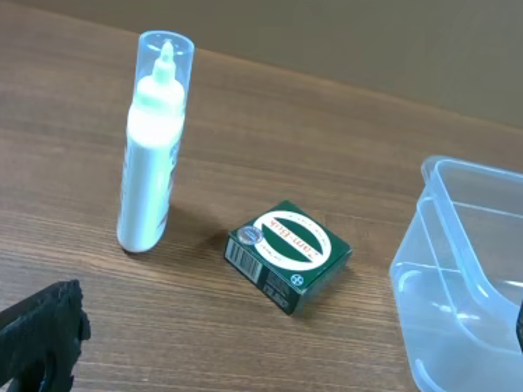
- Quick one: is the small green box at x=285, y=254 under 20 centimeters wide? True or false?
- True.
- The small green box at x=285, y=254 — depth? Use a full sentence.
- The scene depth at the small green box at x=285, y=254 is 29.7 centimeters.
